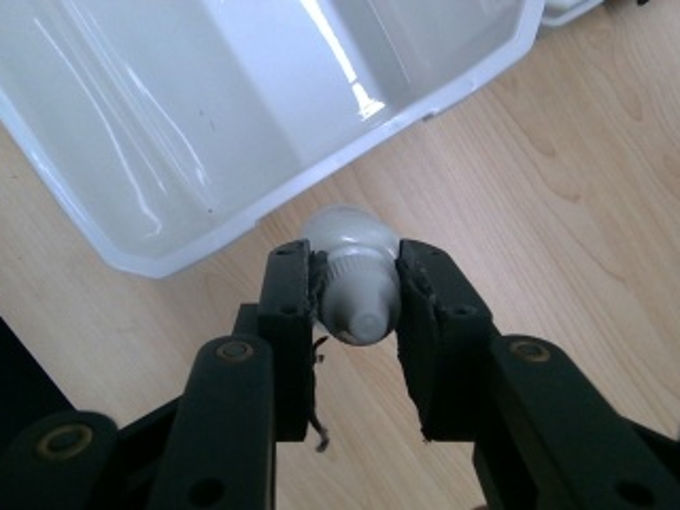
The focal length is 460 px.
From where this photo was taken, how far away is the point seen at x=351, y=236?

12.0 cm

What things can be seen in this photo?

Black gripper, small grey-white bottle, white tray, wooden surface

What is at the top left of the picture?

A white plastic tray

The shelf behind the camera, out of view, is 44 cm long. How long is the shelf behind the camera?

The shelf is 44 cm long.

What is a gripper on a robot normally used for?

It is used to grasp and hold objects so they can be moved.

